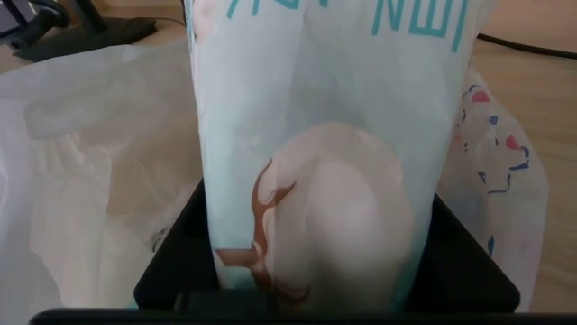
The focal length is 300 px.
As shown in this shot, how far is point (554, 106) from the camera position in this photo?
0.24 metres

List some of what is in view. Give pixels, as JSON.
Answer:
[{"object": "packet", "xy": [334, 135]}, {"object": "bag", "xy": [90, 181]}]

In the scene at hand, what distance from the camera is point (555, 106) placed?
0.781ft

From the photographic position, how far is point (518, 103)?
250 mm

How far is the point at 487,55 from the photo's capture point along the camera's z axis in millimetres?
303
